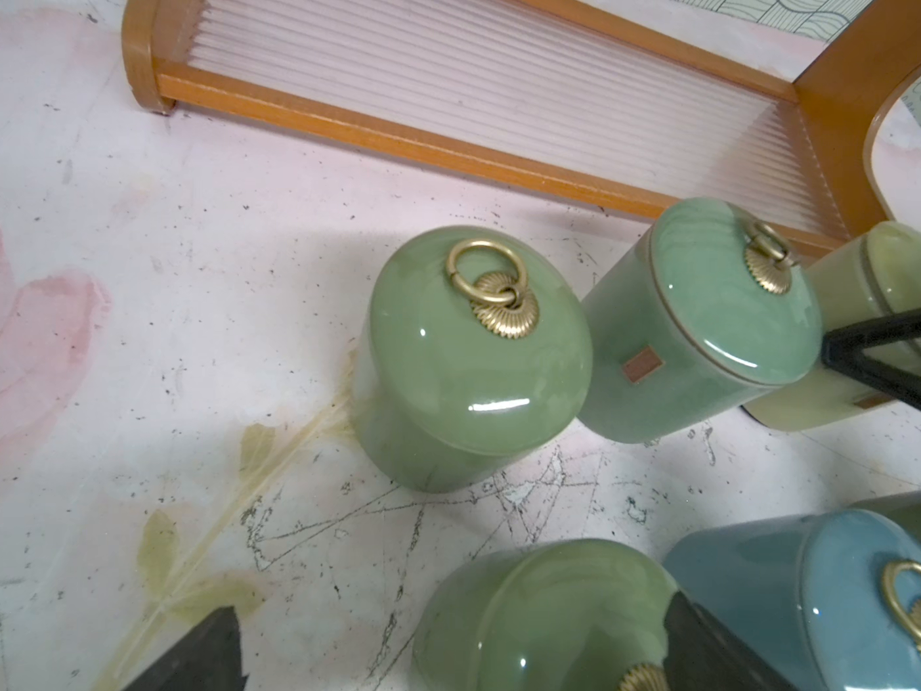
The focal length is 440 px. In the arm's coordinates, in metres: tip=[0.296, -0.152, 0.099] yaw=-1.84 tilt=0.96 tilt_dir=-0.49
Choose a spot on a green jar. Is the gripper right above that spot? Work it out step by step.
Green jar: pixel (537, 626)
Spot straight below the gripper: (390, 626)
Gap right in the image ≈ 0.022 m
Gap up in the image ≈ 0.001 m
Image right, in the arm's axes = (cos(yaw), sin(yaw)) = (cos(-1.84), sin(-1.84)) = (-0.266, -0.964)
Image up, in the arm's axes = (-sin(yaw), cos(yaw)) = (0.964, -0.266)
Move = gap right * image right + gap up * image up = 0.022 * (-0.266, -0.964) + 0.001 * (0.964, -0.266) = (-0.005, -0.021) m
New position = tip + move = (0.296, -0.152) + (-0.005, -0.021) = (0.291, -0.173) m
Length of the move = sqrt((-0.005)^2 + (-0.021)^2) = 0.022 m
Lined up (within 0.02 m)? 0.022 >= 0.02, so no
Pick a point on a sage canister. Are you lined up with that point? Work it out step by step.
Sage canister: pixel (476, 347)
Spot straight below the gripper: (390, 626)
Gap right in the image ≈ 0.005 m
Gap up in the image ≈ 0.067 m
Image right, in the arm's axes = (cos(yaw), sin(yaw)) = (cos(-1.84), sin(-1.84)) = (-0.266, -0.964)
Image up, in the arm's axes = (-sin(yaw), cos(yaw)) = (0.964, -0.266)
Move = gap right * image right + gap up * image up = 0.005 * (-0.266, -0.964) + 0.067 * (0.964, -0.266) = (0.063, -0.023) m
New position = tip + move = (0.296, -0.152) + (0.063, -0.023) = (0.359, -0.175) m
Length of the move = sqrt(0.063^2 + (-0.023)^2) = 0.067 m
Lined up (within 0.02 m)? 0.067 >= 0.02, so no
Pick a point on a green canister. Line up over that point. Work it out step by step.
Green canister: pixel (892, 270)
Spot straight below the gripper: (390, 626)
Gap right in the image ≈ 0.203 m
Gap up in the image ≈ 0.132 m
Image right, in the arm's axes = (cos(yaw), sin(yaw)) = (cos(-1.84), sin(-1.84)) = (-0.266, -0.964)
Image up, in the arm's axes = (-sin(yaw), cos(yaw)) = (0.964, -0.266)
Move = gap right * image right + gap up * image up = 0.203 * (-0.266, -0.964) + 0.132 * (0.964, -0.266) = (0.073, -0.231) m
New position = tip + move = (0.296, -0.152) + (0.073, -0.231) = (0.369, -0.383) m
Length of the move = sqrt(0.073^2 + (-0.231)^2) = 0.242 m
Lined up before the move (within 0.02 m)? 0.242 >= 0.02, so no
